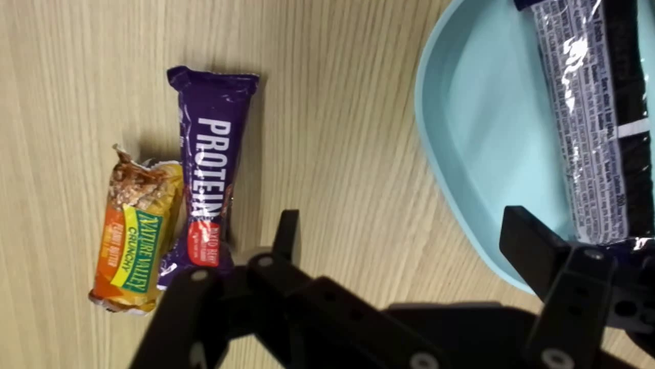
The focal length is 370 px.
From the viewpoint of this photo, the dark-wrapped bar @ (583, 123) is 178 mm away.
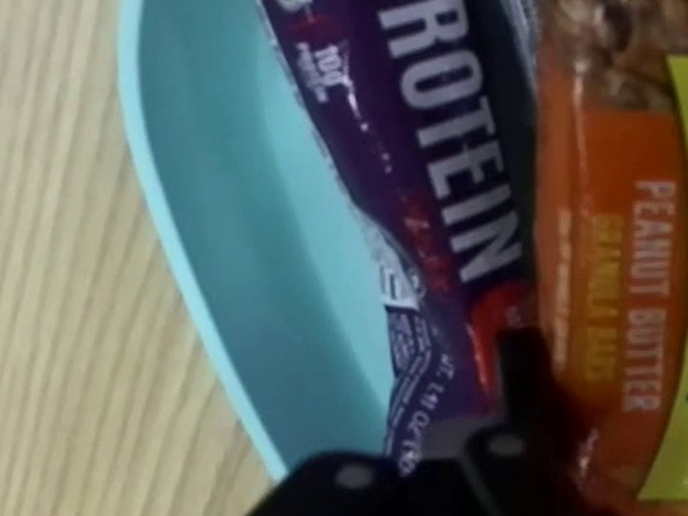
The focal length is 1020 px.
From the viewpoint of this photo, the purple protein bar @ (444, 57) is 171 mm away.
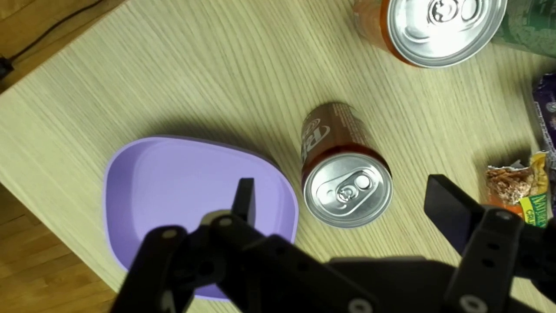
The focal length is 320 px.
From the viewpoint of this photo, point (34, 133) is 307 mm away.
